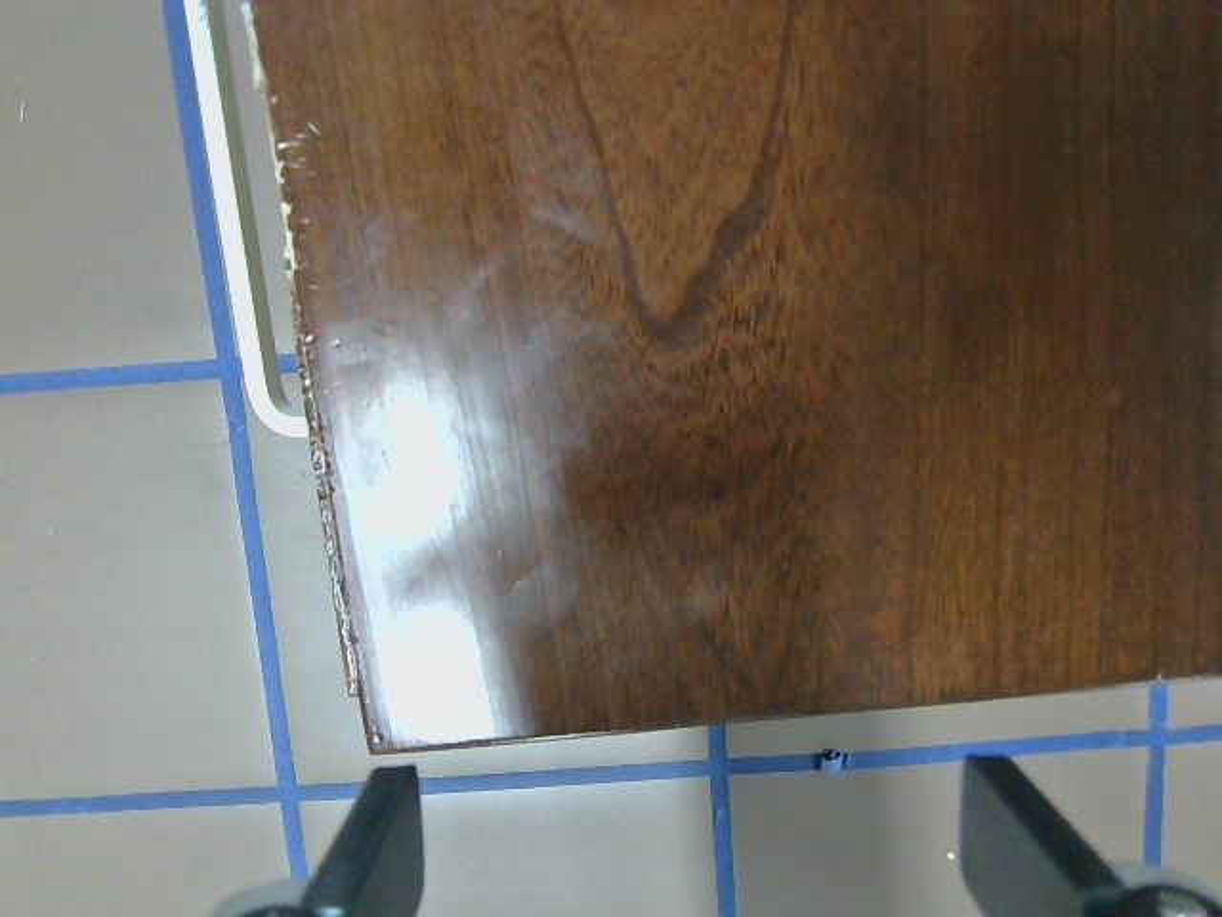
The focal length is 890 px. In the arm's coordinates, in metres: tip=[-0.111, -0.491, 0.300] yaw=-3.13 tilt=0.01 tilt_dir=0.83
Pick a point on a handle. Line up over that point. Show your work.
Handle: at (231, 209)
Spot straight below the gripper: (664, 620)
Gap right in the image ≈ -0.138 m
Gap up in the image ≈ 0.127 m
Image right, in the arm's axes = (cos(yaw), sin(yaw)) = (cos(-3.13), sin(-3.13)) = (-1.000, -0.012)
Image up, in the arm's axes = (-sin(yaw), cos(yaw)) = (0.012, -1.000)
Move = gap right * image right + gap up * image up = -0.138 * (-1.000, -0.012) + 0.127 * (0.012, -1.000) = (0.140, -0.125) m
New position = tip + move = (-0.111, -0.491) + (0.140, -0.125) = (0.029, -0.616) m
Length of the move = sqrt(0.140^2 + (-0.125)^2) = 0.188 m
Lined up before the move (within 0.02 m)? 0.188 >= 0.02, so no
